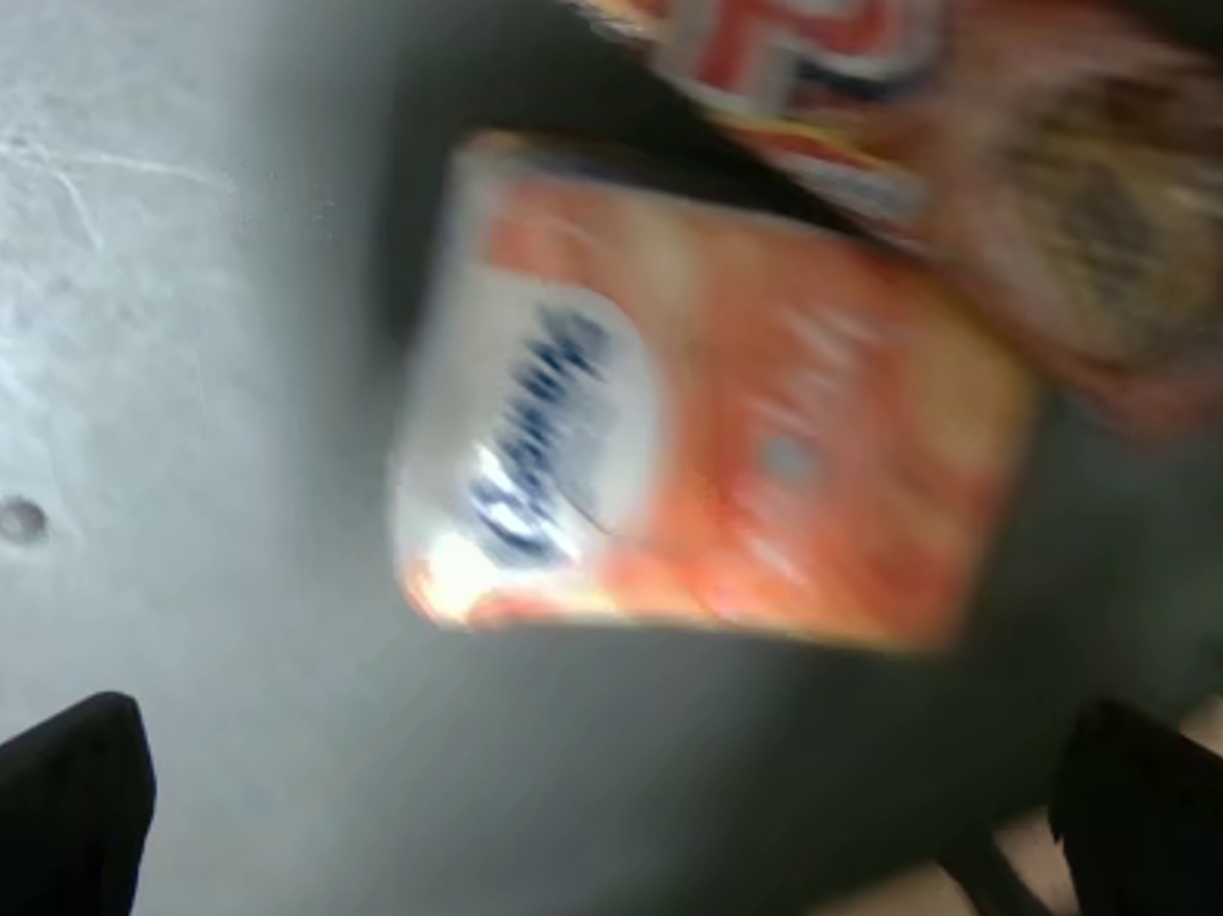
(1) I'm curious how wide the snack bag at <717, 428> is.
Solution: about 4.9 cm
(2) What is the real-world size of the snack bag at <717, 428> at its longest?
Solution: about 7.7 cm
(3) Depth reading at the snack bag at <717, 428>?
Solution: about 11.4 cm
